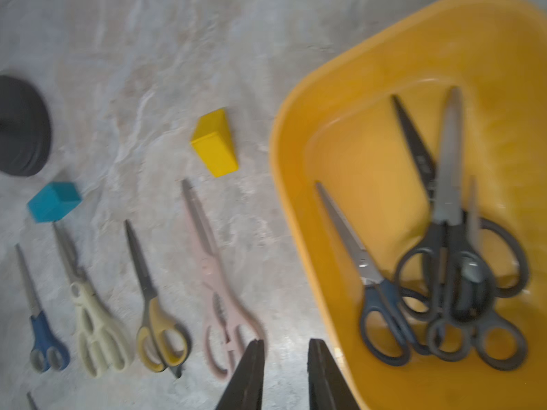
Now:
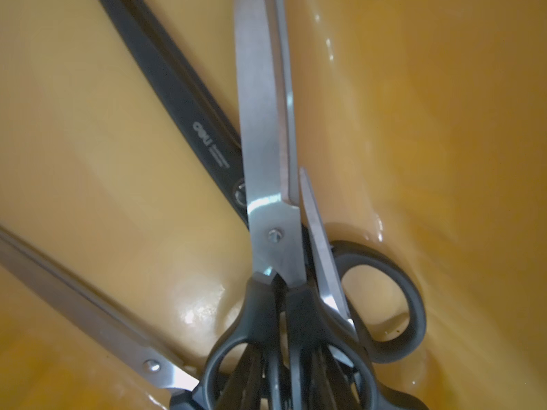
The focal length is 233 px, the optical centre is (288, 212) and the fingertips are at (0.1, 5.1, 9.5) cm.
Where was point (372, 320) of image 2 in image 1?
[497, 273]
